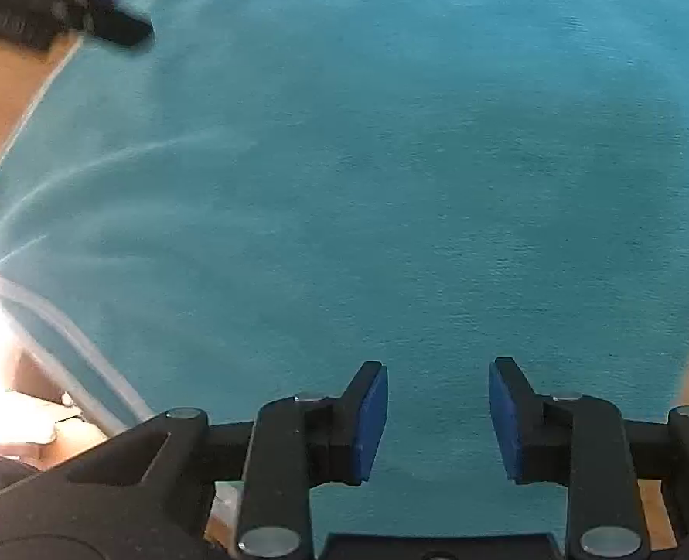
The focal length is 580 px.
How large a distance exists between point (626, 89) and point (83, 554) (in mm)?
219

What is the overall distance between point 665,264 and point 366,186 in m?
0.111

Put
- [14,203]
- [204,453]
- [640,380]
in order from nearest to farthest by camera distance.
[204,453]
[640,380]
[14,203]

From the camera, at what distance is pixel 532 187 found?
0.627ft

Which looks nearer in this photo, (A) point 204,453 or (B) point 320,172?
(A) point 204,453

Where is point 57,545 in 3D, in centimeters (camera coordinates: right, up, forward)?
(-3.5, -3.1, 5.7)

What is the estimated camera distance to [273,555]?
0.058 m

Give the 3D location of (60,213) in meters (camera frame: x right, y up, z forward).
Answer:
(-0.144, 0.030, 0.263)

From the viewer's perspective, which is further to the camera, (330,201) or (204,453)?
(330,201)

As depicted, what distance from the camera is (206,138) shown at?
24.7cm

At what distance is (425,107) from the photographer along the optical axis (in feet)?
0.709

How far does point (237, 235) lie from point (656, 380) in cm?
16.1

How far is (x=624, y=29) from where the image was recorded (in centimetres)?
20.0

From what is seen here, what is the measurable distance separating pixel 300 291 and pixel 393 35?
0.119 meters

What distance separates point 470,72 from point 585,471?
0.184 metres

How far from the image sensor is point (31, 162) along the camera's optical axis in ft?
0.946

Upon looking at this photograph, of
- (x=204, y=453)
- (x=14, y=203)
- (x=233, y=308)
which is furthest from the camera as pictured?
(x=14, y=203)

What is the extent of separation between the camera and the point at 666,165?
0.580ft

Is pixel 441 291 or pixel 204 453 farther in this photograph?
pixel 441 291

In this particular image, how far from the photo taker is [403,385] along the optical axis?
183mm

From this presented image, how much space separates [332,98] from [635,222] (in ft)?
0.430

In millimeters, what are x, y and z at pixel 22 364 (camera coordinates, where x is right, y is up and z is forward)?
(-160, -42, 248)

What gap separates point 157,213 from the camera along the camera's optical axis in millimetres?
241
